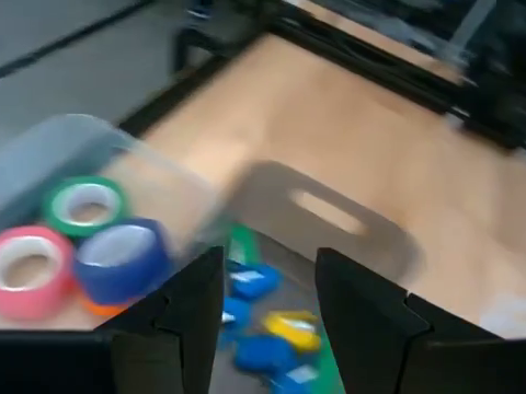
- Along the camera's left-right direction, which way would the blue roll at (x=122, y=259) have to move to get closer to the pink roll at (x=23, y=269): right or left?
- left
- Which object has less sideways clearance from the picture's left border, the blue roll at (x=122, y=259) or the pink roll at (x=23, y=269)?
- the pink roll
